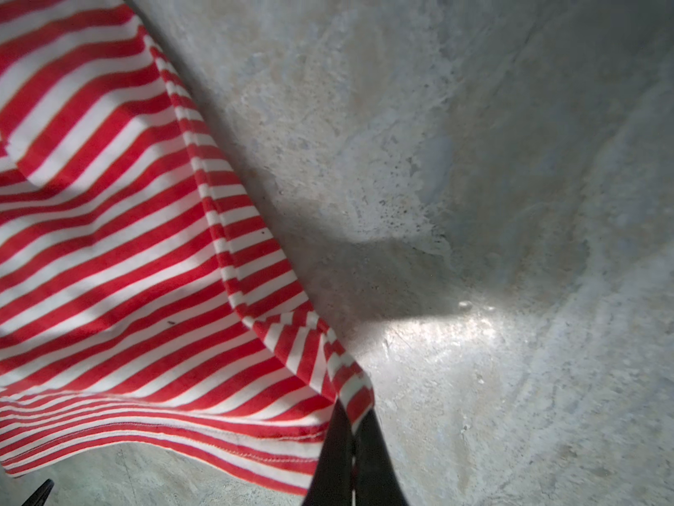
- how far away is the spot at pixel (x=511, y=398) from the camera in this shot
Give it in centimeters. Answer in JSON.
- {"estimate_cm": 10.7}
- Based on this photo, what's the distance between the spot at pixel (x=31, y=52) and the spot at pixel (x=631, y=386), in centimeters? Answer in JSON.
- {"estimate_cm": 23.2}
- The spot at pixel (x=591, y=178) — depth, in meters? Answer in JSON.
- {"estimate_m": 0.076}
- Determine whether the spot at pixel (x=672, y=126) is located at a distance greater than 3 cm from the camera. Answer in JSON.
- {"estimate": true}
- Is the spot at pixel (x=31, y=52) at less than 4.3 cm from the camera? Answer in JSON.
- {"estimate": false}
